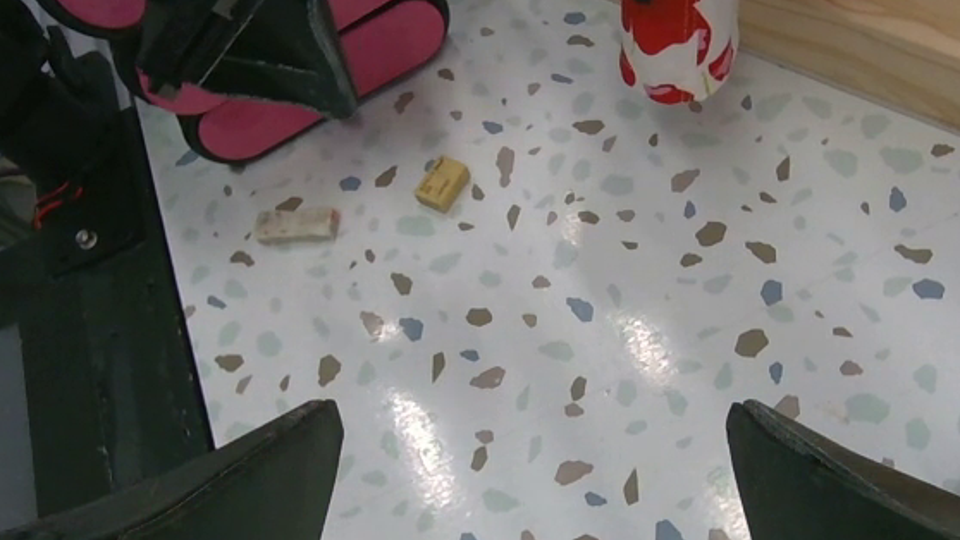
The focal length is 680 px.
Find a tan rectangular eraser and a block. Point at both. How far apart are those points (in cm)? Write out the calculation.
Tan rectangular eraser: pixel (313, 222), depth ≈ 43.7 cm
Block: pixel (448, 177), depth ≈ 43.0 cm
Gap in the image plane ≈ 9.2 cm
Depth gap = 43.7 - 43.0 = 0.7 cm
Straight-line distance = sqrt(gap in the image plane^2 + depth gap^2) = sqrt(9.2^2 + 0.7^2) = 9.2 cm
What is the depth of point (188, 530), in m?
0.086
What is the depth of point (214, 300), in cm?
44.4
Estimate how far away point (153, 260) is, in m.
0.462
